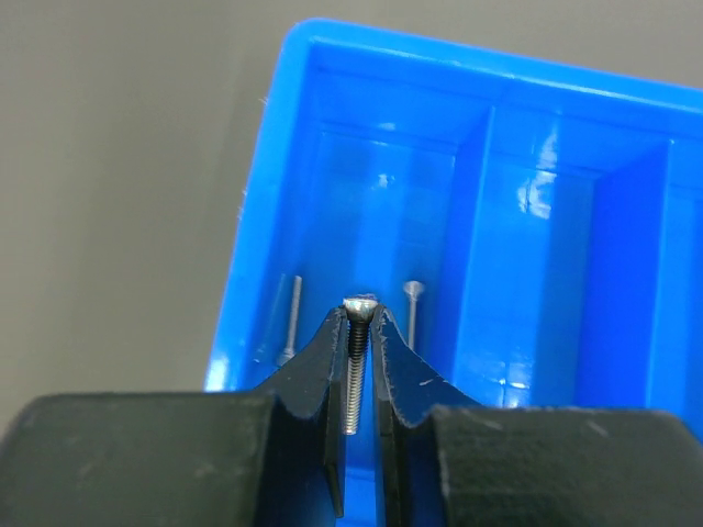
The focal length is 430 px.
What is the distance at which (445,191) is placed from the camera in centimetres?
24.1

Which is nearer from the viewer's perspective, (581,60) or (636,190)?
(636,190)

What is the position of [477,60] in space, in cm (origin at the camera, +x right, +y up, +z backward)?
(4.7, 8.0, -16.7)

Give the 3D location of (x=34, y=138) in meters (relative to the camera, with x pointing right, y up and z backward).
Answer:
(-0.185, 0.072, -0.243)

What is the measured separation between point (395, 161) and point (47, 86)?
208mm

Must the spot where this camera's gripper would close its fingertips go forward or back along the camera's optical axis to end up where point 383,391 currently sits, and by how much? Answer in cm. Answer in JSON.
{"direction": "back", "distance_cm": 7.0}

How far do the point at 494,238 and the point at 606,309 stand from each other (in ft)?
0.217

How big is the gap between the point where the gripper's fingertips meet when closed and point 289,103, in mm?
87

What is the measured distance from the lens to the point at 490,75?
168 mm

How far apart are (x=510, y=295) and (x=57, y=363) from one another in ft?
0.809

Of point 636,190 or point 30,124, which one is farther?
point 30,124

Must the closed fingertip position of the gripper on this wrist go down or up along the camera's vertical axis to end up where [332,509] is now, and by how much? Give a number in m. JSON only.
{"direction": "down", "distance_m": 0.026}

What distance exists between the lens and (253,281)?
0.508ft

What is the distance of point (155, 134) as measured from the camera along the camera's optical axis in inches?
9.67

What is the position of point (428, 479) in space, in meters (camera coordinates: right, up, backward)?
(0.007, -0.020, -0.040)

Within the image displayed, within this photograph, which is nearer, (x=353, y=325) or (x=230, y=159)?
(x=353, y=325)

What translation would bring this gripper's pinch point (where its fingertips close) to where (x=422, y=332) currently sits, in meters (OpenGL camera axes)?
(0.034, -0.017, -0.080)

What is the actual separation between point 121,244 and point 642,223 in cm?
26.7

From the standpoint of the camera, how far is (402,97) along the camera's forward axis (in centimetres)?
19.4

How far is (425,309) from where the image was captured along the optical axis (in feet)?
0.760

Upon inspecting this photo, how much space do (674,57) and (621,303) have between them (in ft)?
0.580

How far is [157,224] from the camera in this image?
0.239 metres

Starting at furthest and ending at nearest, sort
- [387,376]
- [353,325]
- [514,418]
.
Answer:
1. [353,325]
2. [387,376]
3. [514,418]

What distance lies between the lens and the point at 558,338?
0.766 ft

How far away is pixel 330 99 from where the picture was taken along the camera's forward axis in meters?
0.206

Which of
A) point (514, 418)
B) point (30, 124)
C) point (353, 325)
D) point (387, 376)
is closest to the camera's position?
point (514, 418)

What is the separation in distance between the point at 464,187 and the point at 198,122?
156mm
